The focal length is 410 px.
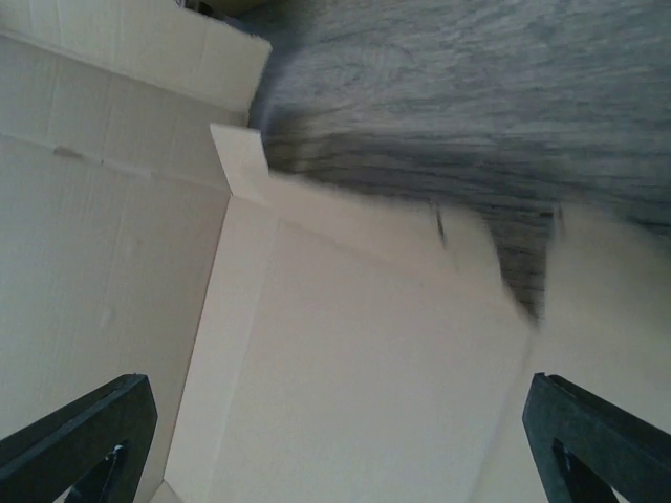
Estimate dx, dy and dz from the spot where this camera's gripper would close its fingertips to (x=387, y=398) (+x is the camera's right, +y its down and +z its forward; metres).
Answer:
(0.026, 0.040, 0.111)

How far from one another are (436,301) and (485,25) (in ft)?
0.43

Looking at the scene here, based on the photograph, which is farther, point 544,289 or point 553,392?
point 544,289

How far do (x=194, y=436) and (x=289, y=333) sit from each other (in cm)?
15.6

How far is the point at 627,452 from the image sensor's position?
0.07 metres

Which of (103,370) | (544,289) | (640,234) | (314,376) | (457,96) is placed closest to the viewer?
(640,234)

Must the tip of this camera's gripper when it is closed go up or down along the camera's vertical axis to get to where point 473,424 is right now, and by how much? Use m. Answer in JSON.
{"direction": "down", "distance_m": 0.040}

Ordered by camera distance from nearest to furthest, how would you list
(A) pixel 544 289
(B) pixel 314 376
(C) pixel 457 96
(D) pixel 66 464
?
(D) pixel 66 464, (A) pixel 544 289, (C) pixel 457 96, (B) pixel 314 376

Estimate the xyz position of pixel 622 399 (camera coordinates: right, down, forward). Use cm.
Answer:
(9.8, 5.0, 13.7)

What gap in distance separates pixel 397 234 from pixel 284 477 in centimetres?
17.1

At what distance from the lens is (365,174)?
0.23 metres

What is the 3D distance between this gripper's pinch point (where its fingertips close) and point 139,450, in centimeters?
4.9

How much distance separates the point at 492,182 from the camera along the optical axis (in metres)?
0.18

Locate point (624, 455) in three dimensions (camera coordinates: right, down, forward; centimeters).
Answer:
(4.9, 3.4, 6.8)

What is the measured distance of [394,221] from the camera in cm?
21.2

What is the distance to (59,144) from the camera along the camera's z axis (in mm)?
285

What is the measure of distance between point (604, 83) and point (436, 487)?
0.18 m

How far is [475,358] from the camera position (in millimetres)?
175

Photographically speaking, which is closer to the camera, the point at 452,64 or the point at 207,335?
the point at 452,64

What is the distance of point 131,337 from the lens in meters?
0.33

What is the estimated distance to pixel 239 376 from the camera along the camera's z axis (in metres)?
0.30

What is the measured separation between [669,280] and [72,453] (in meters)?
0.17

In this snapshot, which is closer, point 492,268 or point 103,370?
point 492,268

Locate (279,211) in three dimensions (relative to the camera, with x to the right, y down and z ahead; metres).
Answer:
(-0.038, -0.028, 0.289)

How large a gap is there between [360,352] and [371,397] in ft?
0.08

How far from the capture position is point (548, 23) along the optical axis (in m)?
0.17

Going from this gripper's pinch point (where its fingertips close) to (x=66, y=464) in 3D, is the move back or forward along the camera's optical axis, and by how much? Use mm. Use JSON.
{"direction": "back", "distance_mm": 25}
